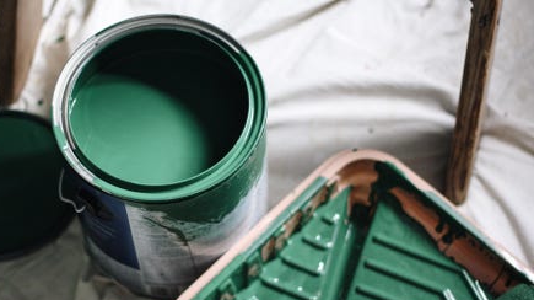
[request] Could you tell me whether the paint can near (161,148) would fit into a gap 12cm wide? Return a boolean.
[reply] False
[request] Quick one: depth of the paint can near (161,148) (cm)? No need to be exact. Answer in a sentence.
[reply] The image puts the paint can near (161,148) at a depth of 88cm.
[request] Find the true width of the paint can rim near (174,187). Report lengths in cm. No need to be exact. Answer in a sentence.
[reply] Width-wise, the paint can rim near (174,187) comes in at 17cm.
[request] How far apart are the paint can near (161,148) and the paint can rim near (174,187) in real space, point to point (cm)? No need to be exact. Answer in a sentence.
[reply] A straight line from the paint can near (161,148) to the paint can rim near (174,187) would be 5cm long.
